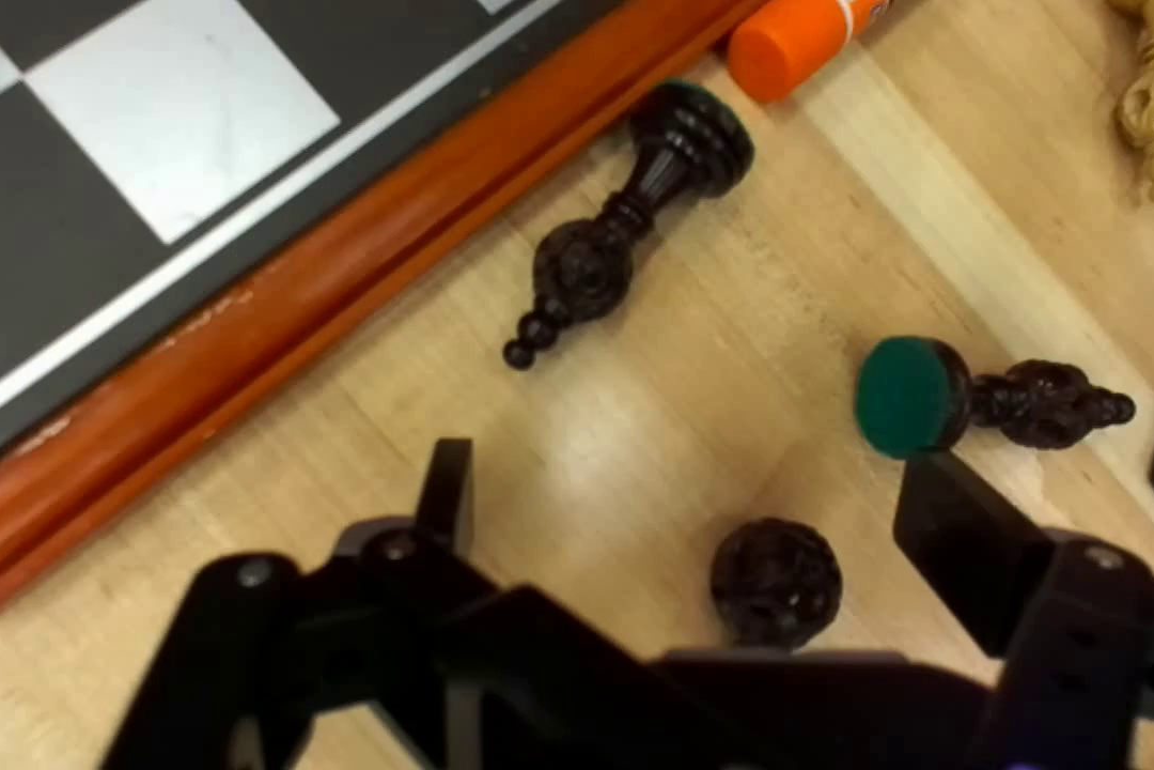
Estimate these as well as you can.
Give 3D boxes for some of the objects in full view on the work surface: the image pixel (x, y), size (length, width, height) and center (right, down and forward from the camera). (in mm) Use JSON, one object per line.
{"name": "dark brown chess piece", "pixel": [686, 139], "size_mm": [65, 25, 28], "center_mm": [8, -30, 168]}

